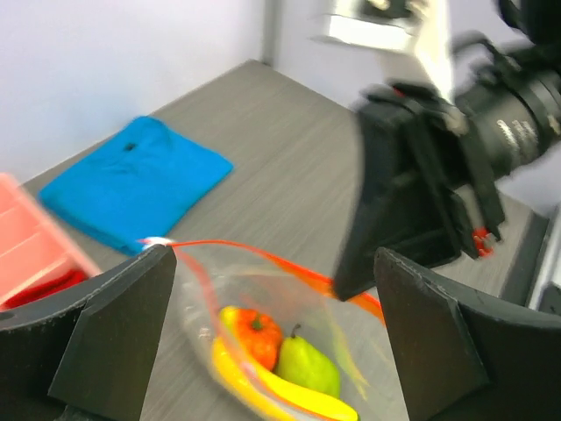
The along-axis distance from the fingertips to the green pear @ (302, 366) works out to 2.3cm.
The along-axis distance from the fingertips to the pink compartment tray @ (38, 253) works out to 16.6cm.
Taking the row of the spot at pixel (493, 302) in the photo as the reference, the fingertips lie above it.
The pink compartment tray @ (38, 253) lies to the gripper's left.
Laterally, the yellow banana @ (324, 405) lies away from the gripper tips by 4.5cm to the right.
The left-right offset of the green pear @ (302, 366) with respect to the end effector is 2.6cm to the right.
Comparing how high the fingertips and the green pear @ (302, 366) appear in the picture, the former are higher.
